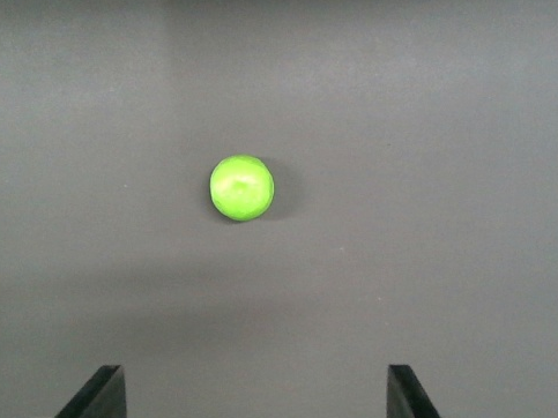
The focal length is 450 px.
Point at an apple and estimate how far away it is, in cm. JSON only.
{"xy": [242, 187], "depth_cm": 50.0}
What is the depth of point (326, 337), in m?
0.614
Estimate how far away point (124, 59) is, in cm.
54.2
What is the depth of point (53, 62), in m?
0.543
